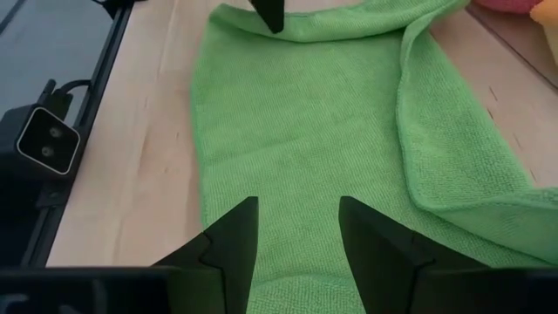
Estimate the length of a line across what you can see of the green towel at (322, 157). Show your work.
Physical span: about 23.7 cm
Edge pixels: (199, 162), (510, 151)
Span in the image = sqrt((510 - 199)^2 + (162 - 151)^2) = 311 px
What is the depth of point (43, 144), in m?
0.215
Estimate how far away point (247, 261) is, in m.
0.083
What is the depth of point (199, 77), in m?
0.287
